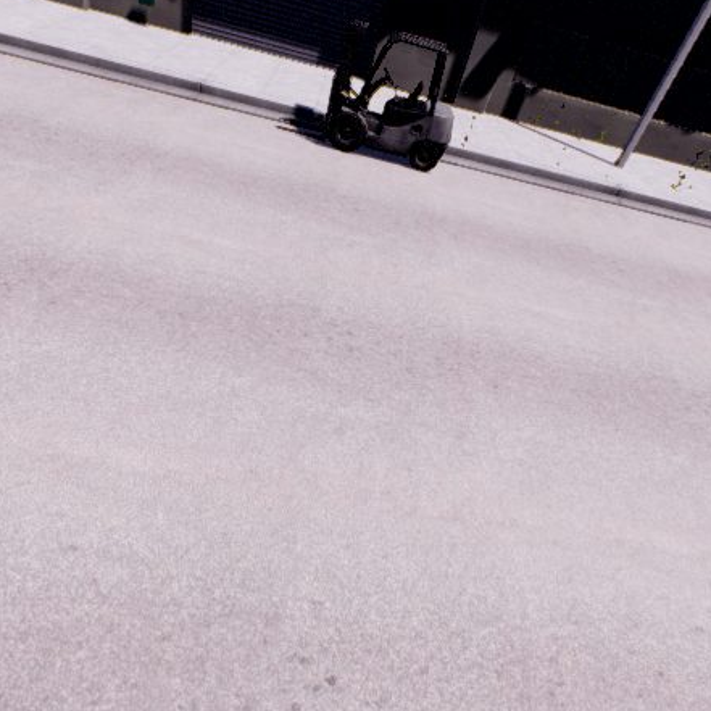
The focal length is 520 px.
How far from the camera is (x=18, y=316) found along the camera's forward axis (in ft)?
17.1

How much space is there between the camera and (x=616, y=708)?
3637 mm

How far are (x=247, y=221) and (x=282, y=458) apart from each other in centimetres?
437

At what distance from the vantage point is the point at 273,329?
5965 millimetres

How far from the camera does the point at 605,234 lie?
1076cm

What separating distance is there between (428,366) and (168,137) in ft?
22.0

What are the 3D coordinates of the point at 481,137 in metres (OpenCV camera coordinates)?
(3.18, -5.50, 13.16)

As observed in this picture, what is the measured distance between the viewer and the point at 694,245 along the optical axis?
37.7 ft

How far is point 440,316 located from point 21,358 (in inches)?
189

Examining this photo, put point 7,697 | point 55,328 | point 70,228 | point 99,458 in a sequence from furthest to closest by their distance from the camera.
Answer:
point 70,228, point 55,328, point 99,458, point 7,697

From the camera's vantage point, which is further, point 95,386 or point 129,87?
point 129,87

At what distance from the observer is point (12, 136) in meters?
8.07

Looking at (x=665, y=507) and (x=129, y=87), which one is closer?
(x=665, y=507)

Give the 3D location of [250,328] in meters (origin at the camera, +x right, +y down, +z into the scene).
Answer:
(-1.20, -0.31, 5.89)

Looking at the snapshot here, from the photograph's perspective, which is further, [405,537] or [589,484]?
[589,484]

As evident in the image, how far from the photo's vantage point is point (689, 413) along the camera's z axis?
6.59 meters

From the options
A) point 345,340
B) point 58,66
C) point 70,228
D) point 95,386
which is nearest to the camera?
point 95,386

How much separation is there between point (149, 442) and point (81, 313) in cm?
191

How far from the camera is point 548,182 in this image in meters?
12.3

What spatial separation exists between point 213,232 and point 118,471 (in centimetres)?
409

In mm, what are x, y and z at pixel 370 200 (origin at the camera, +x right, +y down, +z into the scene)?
(260, -2777, 9323)

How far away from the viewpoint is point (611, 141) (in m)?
15.7

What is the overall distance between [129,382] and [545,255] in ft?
24.2
